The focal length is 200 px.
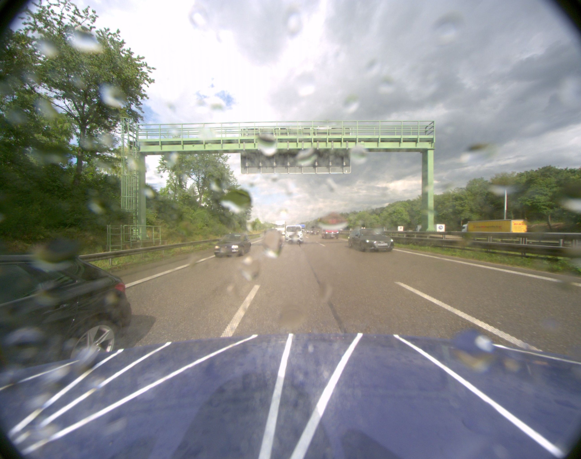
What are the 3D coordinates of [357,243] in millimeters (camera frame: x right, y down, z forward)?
(4382, 800, 13505)

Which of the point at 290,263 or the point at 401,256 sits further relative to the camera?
the point at 401,256

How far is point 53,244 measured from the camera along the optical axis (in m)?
10.7

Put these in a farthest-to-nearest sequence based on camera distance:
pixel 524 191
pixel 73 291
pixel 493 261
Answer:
1. pixel 524 191
2. pixel 493 261
3. pixel 73 291

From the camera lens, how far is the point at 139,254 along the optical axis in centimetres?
1111

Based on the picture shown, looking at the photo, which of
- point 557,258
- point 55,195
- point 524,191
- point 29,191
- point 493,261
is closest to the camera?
point 557,258

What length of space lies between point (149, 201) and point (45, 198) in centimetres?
854

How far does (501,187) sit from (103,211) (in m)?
90.0

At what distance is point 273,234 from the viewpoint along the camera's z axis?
31.1 m

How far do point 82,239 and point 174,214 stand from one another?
38.0ft

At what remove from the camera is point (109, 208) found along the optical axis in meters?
15.8

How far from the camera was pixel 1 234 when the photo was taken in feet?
29.1

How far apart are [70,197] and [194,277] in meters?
13.0

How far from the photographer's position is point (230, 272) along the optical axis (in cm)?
818

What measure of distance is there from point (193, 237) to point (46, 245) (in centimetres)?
1385

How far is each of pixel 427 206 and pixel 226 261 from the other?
44.9 ft

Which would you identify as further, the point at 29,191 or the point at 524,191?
the point at 524,191

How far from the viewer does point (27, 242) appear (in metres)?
9.78

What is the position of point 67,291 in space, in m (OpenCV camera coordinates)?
(-2.33, 0.62, 2.12)

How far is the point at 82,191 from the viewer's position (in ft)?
49.5

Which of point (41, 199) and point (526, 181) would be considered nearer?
point (41, 199)

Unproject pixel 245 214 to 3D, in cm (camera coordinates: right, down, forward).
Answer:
(-1227, -457, 5437)

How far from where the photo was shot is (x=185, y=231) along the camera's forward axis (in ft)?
75.2
